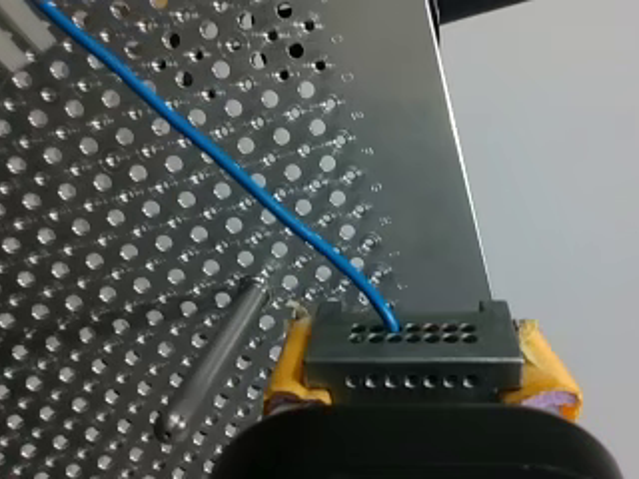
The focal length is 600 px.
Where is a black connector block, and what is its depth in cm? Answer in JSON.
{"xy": [416, 350], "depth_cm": 11.5}
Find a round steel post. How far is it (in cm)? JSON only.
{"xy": [210, 370], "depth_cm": 23.6}
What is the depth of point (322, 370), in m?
0.11
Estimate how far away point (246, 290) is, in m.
0.33
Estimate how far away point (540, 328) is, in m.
0.37
